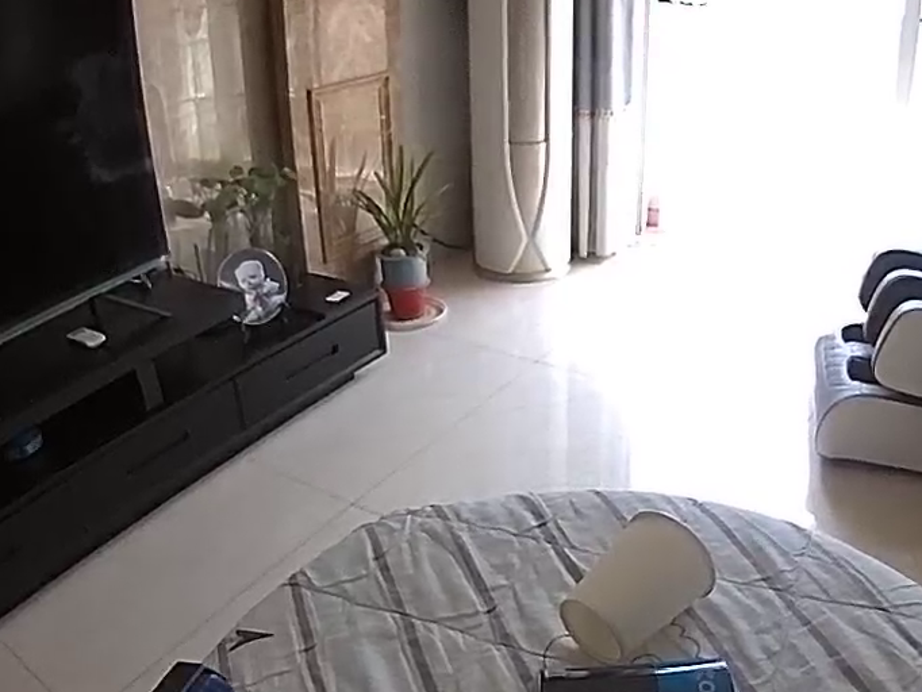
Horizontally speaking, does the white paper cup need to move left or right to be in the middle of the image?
left
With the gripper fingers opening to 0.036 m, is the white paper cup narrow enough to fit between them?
no
